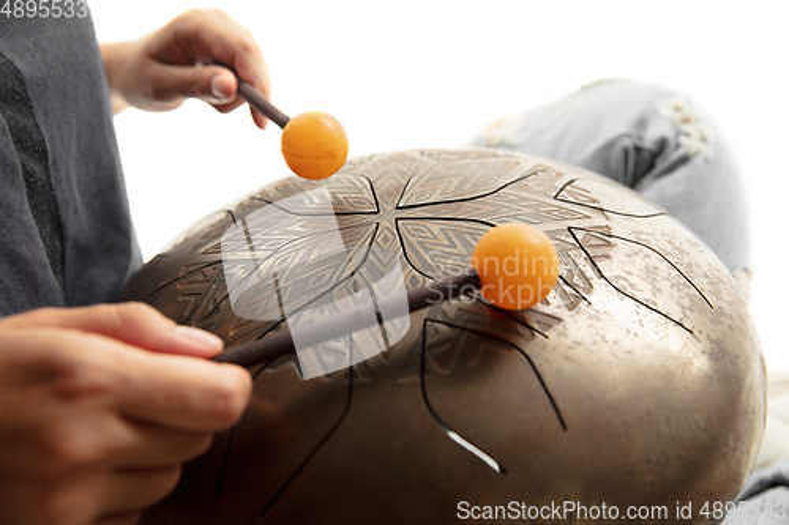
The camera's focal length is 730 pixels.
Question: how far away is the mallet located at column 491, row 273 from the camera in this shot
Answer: Approx. 277 millimetres.

